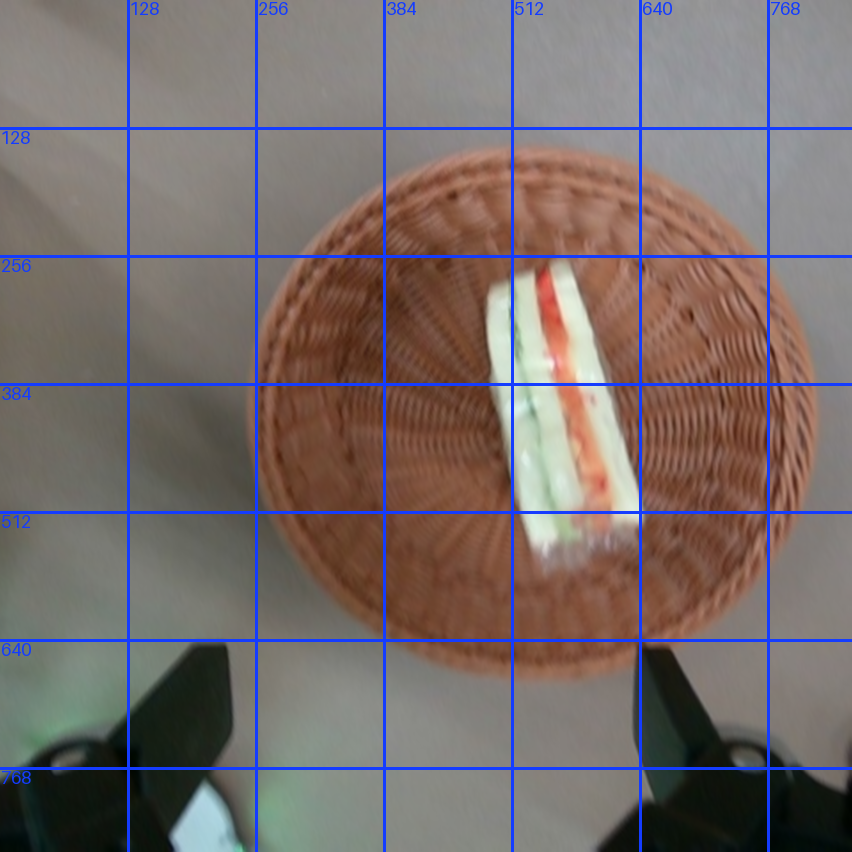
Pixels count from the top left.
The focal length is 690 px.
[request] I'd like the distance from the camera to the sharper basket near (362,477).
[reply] Close to 0.421 metres.
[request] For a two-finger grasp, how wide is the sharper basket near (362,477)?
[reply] 0.288 metres wide.
